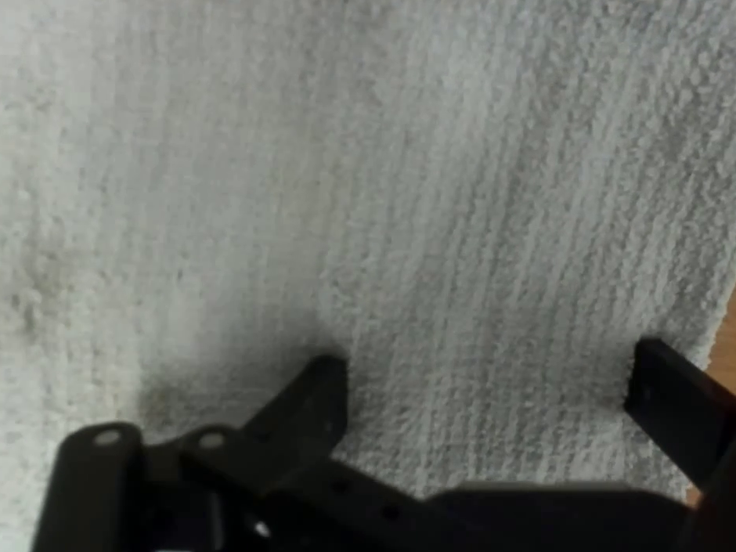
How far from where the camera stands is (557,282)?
142 mm

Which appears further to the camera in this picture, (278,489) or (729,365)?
(729,365)

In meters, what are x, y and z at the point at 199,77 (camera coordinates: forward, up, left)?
(0.118, 0.041, 0.035)

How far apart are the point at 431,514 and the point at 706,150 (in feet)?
0.369

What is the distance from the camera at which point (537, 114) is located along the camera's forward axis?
0.130 meters

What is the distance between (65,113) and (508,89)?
9.3 cm

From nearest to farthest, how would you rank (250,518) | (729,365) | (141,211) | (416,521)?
(416,521) → (250,518) → (141,211) → (729,365)

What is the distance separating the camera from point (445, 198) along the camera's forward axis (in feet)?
0.435

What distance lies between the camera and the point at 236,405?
0.459ft

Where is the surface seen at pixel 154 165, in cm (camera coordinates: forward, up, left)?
(12.2, 2.3, 4.5)

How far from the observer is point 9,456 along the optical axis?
133mm

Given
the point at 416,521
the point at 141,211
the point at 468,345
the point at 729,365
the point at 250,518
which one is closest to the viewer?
the point at 416,521

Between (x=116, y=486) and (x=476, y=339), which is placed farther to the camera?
(x=476, y=339)

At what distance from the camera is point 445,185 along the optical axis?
0.432 ft

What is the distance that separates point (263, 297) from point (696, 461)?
0.104m

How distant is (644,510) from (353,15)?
10.6 cm

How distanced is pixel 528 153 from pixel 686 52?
0.137 feet

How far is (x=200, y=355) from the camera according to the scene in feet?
0.442

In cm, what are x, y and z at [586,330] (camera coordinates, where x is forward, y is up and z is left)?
(14.7, -1.4, -5.6)

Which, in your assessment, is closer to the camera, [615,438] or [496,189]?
[496,189]

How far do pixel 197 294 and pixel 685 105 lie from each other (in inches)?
4.76

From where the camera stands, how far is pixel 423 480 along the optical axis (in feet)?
0.501

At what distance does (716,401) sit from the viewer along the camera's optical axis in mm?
123
